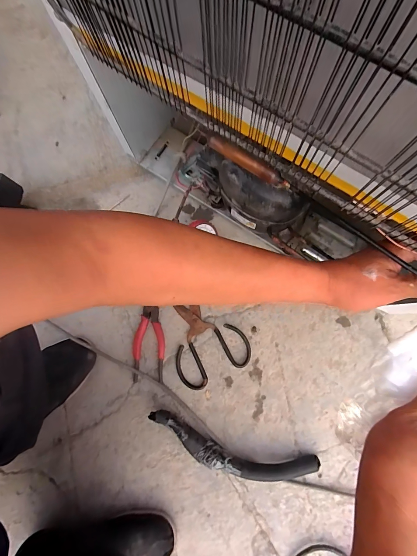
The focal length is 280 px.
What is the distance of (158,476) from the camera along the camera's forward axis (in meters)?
0.529

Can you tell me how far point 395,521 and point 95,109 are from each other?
2.671ft

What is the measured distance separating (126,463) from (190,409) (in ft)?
0.505

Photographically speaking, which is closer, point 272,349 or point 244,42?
point 244,42

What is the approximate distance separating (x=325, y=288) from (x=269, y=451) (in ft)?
1.224

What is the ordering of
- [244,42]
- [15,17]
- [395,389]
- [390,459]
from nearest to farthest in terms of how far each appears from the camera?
[244,42] → [390,459] → [395,389] → [15,17]

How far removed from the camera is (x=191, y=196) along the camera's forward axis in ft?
1.909

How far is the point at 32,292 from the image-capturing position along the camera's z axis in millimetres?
185

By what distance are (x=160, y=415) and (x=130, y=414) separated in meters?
0.076

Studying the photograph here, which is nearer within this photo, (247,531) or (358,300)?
(358,300)

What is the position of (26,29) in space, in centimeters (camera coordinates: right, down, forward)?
(-46.1, -63.2, 72.2)

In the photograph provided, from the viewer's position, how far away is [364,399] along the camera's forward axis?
12.45 inches

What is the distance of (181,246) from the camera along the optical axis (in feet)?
0.823

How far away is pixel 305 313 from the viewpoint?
0.562m

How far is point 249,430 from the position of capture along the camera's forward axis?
0.532 meters

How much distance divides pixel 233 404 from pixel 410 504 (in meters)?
0.333

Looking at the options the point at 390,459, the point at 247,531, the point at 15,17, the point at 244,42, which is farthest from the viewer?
the point at 15,17

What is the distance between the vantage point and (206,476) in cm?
52.3

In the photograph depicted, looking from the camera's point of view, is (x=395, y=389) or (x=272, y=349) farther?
(x=272, y=349)

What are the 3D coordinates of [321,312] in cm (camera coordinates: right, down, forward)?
(22.2, 6.8, 56.0)

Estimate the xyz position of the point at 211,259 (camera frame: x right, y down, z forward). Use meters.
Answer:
(0.003, -0.017, 0.264)

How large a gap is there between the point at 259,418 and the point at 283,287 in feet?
1.130

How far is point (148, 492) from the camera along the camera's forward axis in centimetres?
52.7
